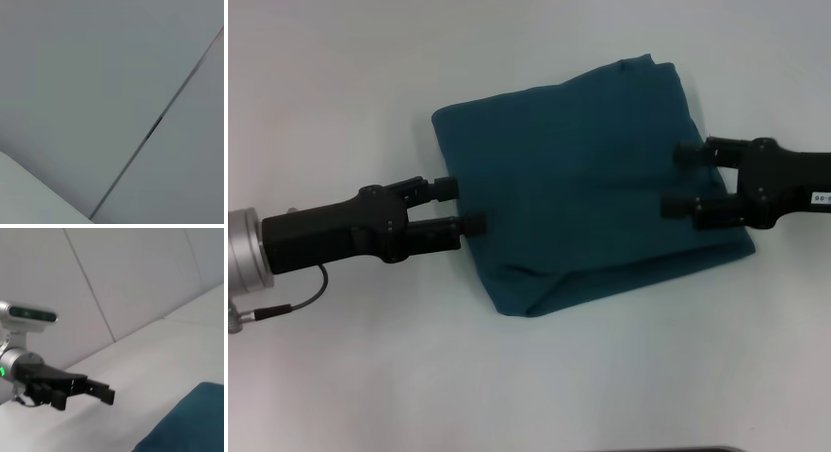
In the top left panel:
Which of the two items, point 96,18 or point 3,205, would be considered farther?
point 96,18

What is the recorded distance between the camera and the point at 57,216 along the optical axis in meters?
0.757

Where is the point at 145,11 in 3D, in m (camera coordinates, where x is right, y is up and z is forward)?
(0.054, 0.162, 0.877)

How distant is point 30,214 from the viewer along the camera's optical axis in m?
0.688

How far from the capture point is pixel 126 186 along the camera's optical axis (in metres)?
0.862

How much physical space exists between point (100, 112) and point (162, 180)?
0.151 meters

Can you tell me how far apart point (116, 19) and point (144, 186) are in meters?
0.278

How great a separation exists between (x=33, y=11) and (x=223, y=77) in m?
0.345

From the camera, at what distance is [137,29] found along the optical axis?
87.8 cm

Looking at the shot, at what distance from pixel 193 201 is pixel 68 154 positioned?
0.717ft

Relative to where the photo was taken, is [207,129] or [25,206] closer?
[25,206]

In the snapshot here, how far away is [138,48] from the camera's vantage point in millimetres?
875

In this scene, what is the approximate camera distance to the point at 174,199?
2.753 feet

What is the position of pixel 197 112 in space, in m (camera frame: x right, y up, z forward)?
(0.131, -0.001, 0.841)

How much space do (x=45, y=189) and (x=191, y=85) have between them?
0.283 metres

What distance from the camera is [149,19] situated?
874 mm

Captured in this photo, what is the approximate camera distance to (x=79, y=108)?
89.6cm

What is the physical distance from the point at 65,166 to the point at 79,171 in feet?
0.088

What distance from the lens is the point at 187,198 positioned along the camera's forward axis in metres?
0.834

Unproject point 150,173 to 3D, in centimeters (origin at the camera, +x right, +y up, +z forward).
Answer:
(6.1, -9.9, 85.3)

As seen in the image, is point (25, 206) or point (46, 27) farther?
point (46, 27)
